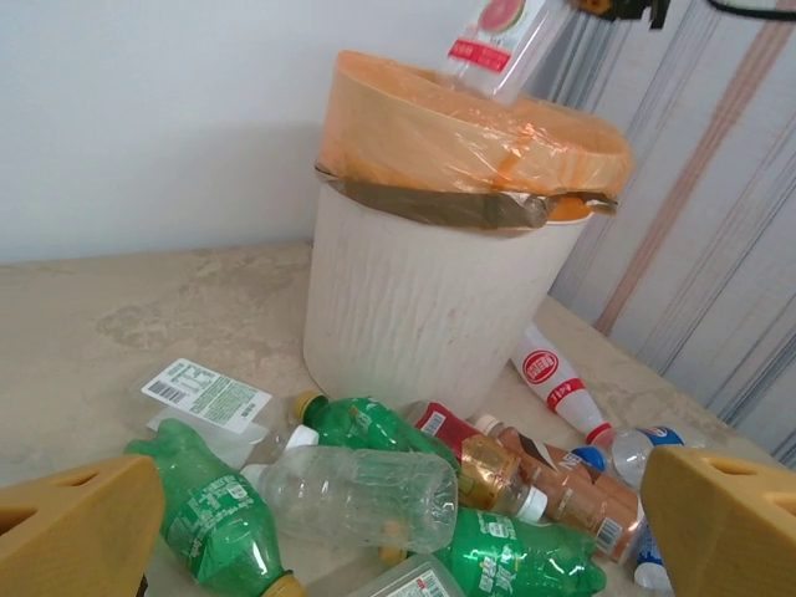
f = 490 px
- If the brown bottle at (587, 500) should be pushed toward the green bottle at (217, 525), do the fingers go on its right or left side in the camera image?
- Right.
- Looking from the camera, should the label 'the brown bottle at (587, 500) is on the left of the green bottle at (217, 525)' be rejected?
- Yes.
